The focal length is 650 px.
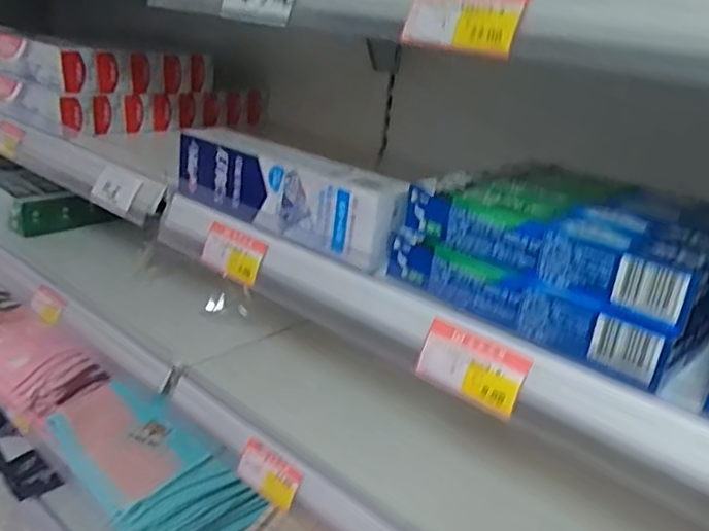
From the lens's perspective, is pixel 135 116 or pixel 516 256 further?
pixel 135 116

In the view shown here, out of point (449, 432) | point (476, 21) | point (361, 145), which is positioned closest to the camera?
point (476, 21)

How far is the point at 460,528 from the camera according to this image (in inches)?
29.65

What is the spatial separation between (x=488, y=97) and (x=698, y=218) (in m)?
0.50

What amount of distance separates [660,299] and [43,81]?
68.0 centimetres

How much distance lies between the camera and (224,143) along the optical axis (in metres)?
0.53

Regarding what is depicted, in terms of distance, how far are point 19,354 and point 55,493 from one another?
1.267 feet

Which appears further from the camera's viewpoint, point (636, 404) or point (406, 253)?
point (636, 404)

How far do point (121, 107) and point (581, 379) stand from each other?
623 mm

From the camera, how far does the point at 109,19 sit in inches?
27.41

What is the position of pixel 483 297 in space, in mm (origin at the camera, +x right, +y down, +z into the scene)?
(79, 20, 398)

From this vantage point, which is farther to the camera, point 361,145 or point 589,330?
point 361,145

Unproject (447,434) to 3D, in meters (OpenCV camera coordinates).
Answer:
(0.108, 0.196, 0.751)

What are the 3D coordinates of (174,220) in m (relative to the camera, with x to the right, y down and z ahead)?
(-0.167, -0.042, 0.603)

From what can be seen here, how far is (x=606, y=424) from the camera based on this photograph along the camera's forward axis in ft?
2.47

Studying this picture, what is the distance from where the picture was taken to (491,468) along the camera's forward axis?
2.474 ft

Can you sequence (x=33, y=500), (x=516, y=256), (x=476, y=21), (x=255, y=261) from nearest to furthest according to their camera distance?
(x=476, y=21) → (x=516, y=256) → (x=255, y=261) → (x=33, y=500)

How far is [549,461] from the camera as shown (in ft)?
2.47

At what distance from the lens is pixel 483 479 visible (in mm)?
751

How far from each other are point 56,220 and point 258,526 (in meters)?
0.62

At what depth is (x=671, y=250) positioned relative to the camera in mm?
351

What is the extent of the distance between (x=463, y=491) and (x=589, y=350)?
0.45 meters

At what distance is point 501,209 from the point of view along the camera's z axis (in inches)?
15.71
